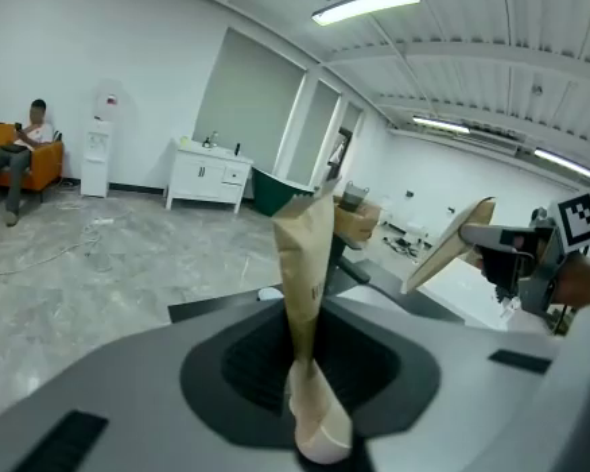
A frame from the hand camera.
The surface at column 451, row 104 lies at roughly 2.6 m from the camera.
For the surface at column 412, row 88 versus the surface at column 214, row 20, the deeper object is the surface at column 412, row 88.
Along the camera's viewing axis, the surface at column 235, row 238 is 2.3 m out.
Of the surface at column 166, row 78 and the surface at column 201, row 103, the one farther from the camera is the surface at column 201, row 103.
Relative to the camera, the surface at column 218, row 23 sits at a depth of 1.7 m.
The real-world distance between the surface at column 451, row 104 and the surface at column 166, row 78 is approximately 4.5 m.
